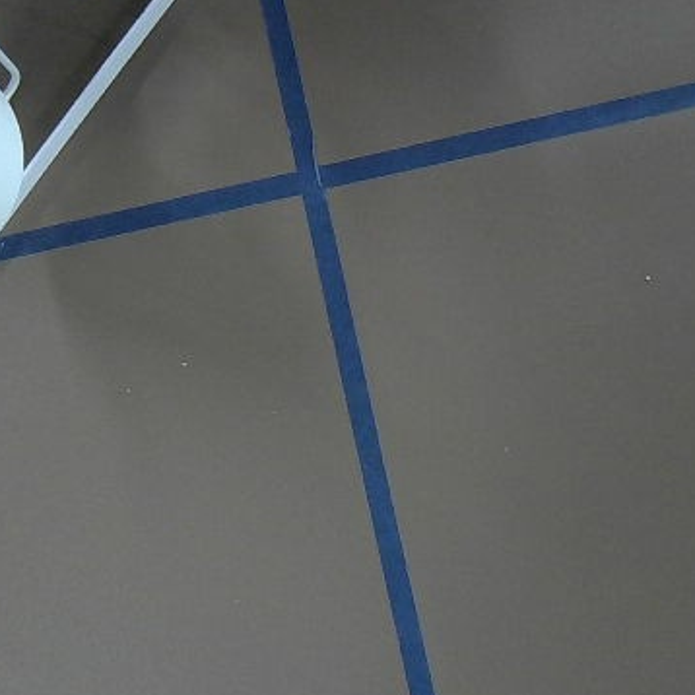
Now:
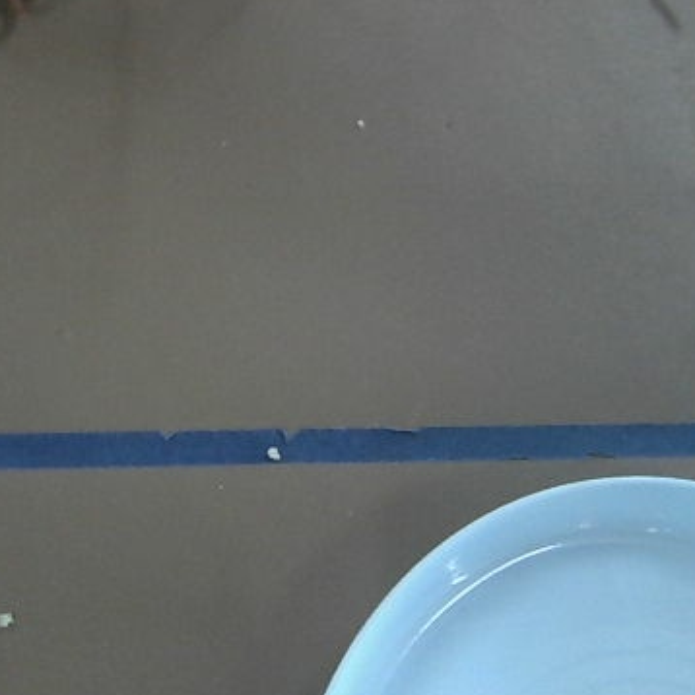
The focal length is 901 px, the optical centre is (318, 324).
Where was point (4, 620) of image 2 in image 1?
out of view
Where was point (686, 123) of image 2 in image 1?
out of view
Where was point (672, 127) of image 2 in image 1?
out of view
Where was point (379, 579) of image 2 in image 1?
out of view
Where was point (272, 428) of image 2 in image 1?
out of view
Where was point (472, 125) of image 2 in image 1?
out of view
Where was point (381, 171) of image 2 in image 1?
out of view
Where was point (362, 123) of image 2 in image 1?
out of view
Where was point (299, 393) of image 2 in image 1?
out of view
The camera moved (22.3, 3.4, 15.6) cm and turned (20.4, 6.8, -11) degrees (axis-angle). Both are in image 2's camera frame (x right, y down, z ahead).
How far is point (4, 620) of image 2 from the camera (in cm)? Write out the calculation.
In image 1: out of view, so can't triangulate
Estimated depth ≈ 21.9 cm
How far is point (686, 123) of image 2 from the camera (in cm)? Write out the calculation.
In image 1: out of view, so can't triangulate
Estimated depth ≈ 29.8 cm
